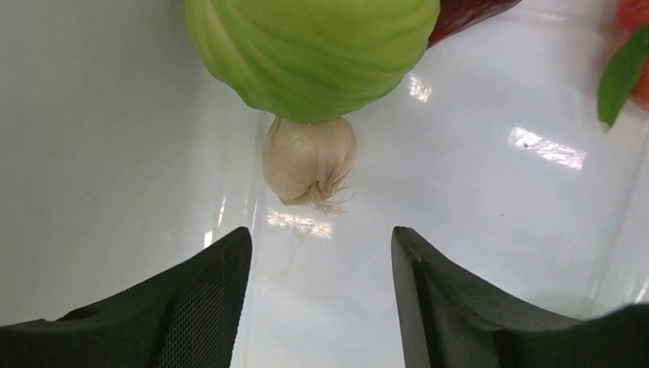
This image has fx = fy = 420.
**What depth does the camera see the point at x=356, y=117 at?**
It's 0.220 m away.

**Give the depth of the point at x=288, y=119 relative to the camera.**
0.167 m, roughly.

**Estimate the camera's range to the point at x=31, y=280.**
Close to 0.273 m.

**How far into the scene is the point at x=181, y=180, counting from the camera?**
0.237 m, roughly.

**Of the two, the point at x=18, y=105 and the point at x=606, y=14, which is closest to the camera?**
Pretty sure it's the point at x=606, y=14.

